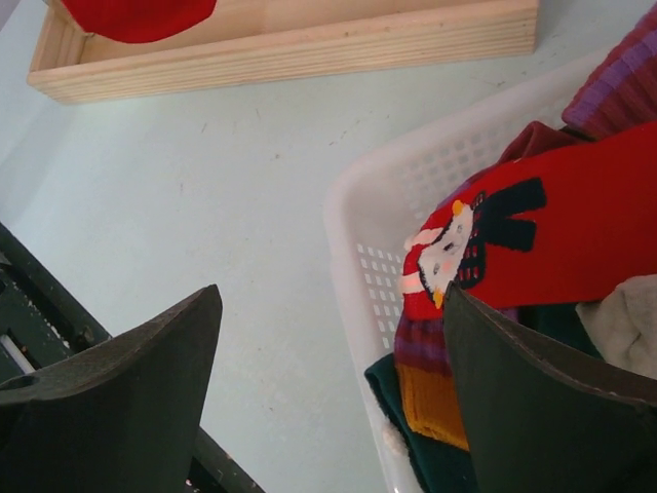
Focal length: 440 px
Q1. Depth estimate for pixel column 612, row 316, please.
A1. About 0.180 metres.

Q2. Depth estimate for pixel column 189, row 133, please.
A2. About 0.491 metres.

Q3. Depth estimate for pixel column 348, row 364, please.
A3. About 0.363 metres.

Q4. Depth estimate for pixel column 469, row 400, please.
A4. About 0.119 metres.

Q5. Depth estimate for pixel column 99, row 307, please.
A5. About 0.480 metres.

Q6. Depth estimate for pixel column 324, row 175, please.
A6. About 0.415 metres.

